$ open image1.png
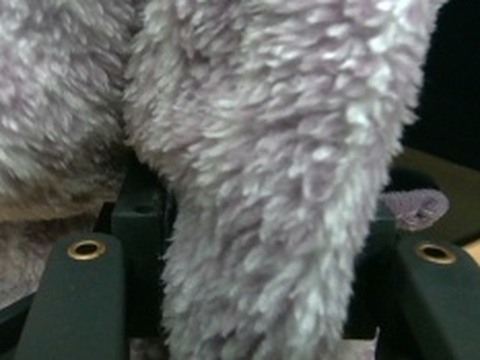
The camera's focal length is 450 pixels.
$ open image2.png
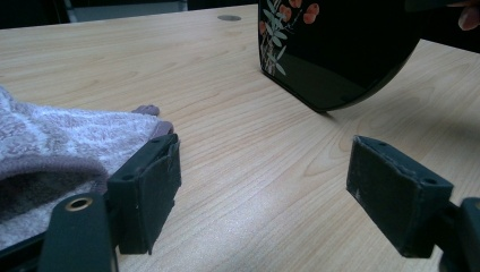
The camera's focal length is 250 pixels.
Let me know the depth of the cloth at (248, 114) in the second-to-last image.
6.5 cm.
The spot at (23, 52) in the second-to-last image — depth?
7.4 cm.
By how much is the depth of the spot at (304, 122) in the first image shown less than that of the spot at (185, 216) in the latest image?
7.9 cm.
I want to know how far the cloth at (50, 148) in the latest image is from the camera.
10.3 cm.
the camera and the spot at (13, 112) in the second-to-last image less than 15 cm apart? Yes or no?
Yes.
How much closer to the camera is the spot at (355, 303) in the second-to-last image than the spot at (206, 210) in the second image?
6.2 cm.
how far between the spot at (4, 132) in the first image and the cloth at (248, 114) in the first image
4.3 cm.
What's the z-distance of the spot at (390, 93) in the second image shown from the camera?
28.2 cm.
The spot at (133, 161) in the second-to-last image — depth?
9.0 cm.
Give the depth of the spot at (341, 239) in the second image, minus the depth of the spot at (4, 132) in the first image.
6.2 cm.
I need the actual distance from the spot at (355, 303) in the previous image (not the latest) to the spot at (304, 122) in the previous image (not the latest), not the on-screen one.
3.8 cm.
